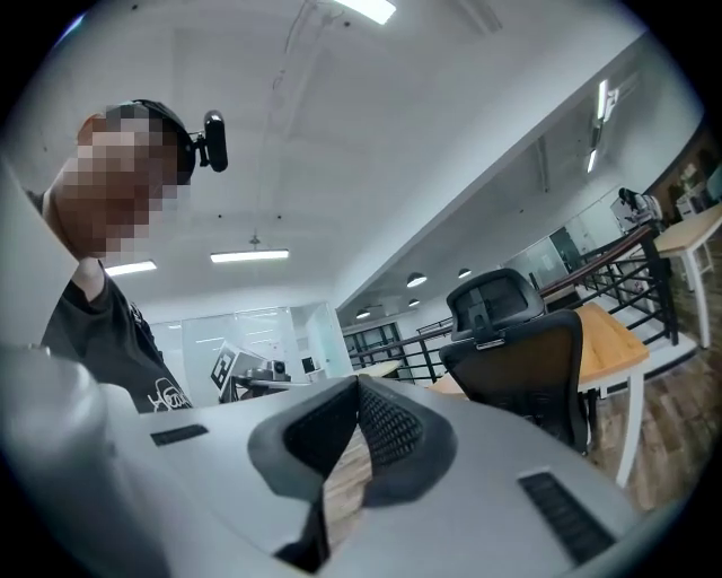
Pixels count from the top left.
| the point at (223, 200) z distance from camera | 6.7 feet |
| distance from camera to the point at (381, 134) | 6.3 feet |
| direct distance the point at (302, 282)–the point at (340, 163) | 8.7 feet |
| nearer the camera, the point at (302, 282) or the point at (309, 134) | The point at (309, 134) |
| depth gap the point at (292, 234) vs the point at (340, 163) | 2.9 feet |
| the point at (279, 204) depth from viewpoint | 8.3 feet |
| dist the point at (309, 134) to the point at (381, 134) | 3.3 feet |
